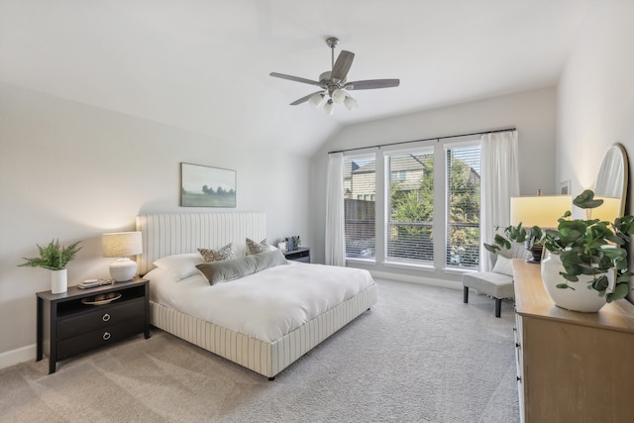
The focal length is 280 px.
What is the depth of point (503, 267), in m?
4.025
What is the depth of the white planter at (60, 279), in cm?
257.6
